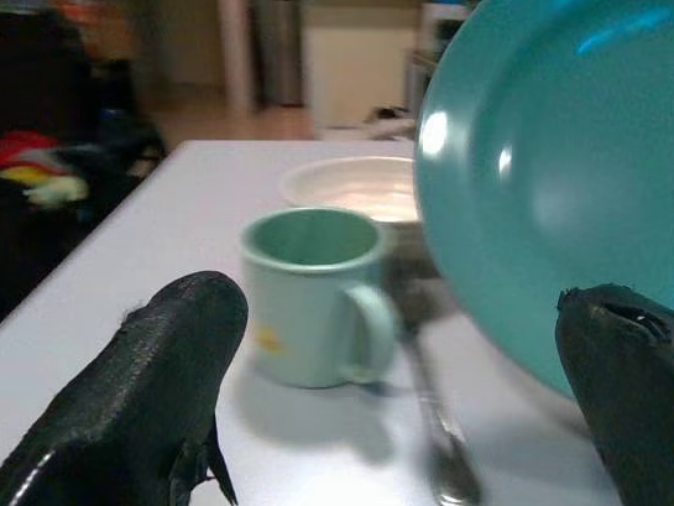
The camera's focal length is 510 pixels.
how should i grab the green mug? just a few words by its handle, keeping it upright
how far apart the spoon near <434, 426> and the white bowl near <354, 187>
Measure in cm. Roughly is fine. 27
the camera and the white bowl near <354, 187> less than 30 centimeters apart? nope
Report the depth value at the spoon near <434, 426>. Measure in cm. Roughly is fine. 26
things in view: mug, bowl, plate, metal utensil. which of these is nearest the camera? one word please plate
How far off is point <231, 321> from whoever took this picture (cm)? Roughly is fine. 9
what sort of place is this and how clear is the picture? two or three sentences it looks like an indoor room with a white table in front and a blurry background. the picture is fairly soft, especially farther back. two dark gripper fingers poke in from the left and right edges.
